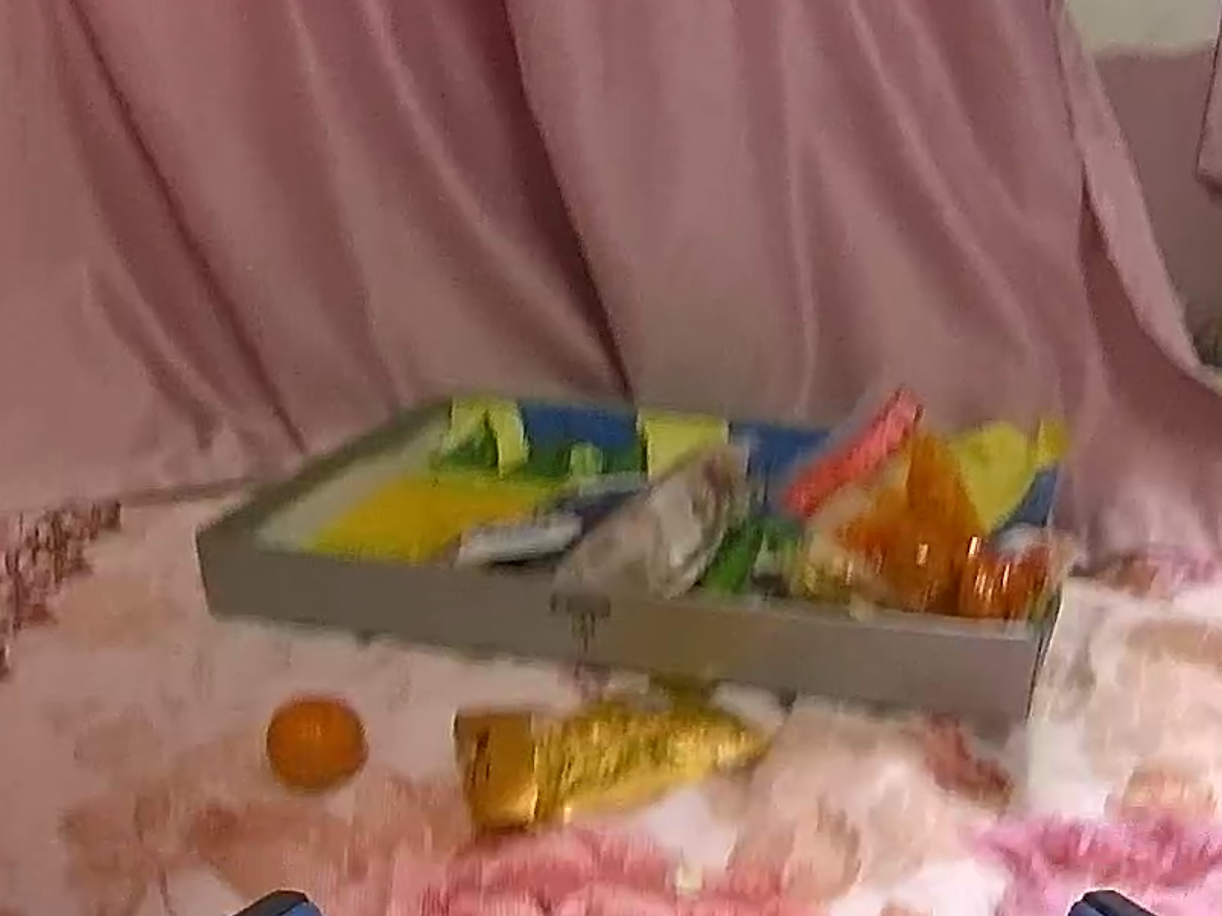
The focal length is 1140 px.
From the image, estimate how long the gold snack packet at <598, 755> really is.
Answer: 0.106m
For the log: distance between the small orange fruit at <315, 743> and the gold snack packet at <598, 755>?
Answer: 0.093m
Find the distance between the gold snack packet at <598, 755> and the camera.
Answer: 0.368m
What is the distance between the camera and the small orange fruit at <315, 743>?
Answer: 0.356m
